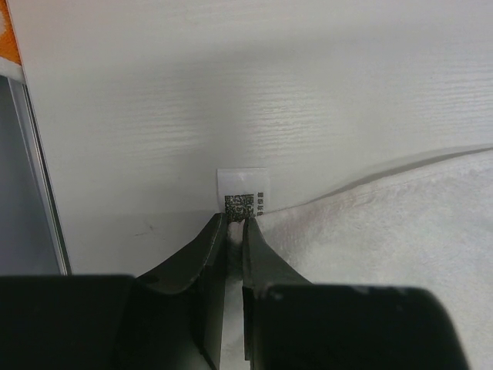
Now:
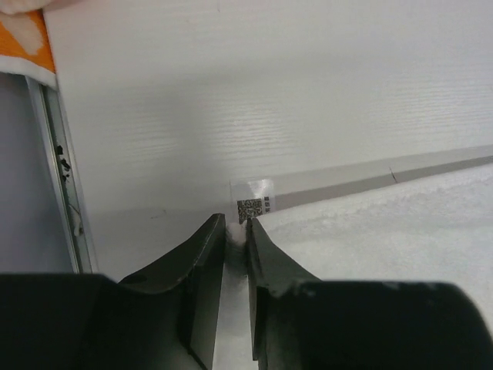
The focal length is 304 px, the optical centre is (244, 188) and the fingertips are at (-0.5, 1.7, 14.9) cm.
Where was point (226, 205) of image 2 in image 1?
[212, 202]
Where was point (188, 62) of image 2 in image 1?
[177, 48]
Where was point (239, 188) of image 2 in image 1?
[227, 181]
